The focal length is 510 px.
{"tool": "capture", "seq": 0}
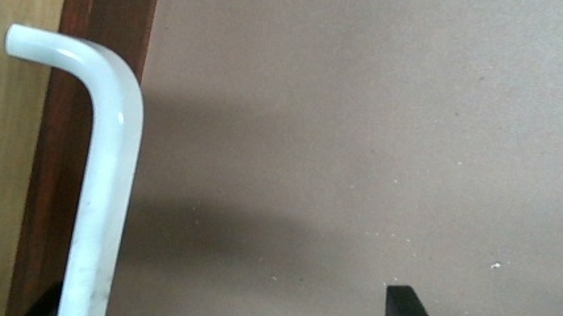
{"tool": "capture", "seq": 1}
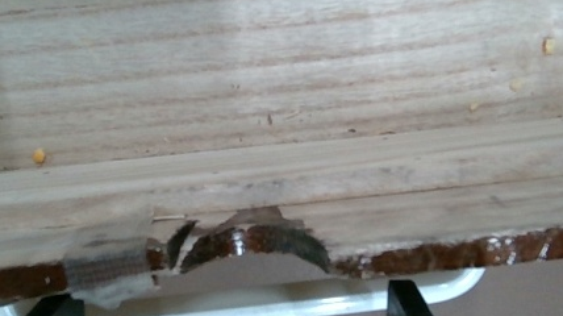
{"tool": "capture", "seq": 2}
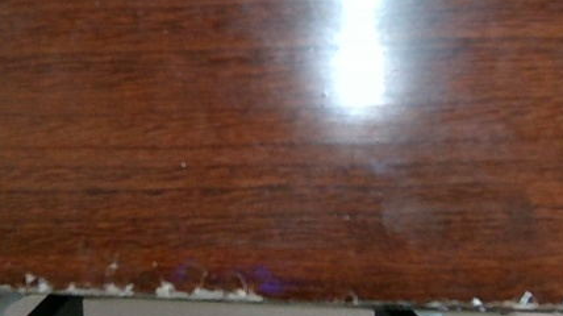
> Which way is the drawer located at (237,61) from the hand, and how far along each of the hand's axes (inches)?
Roughly 0.1 in right, 3.1 in up and 1.7 in back.
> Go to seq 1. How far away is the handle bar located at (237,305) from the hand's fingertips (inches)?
The handle bar located at (237,305) is 0.9 in away.
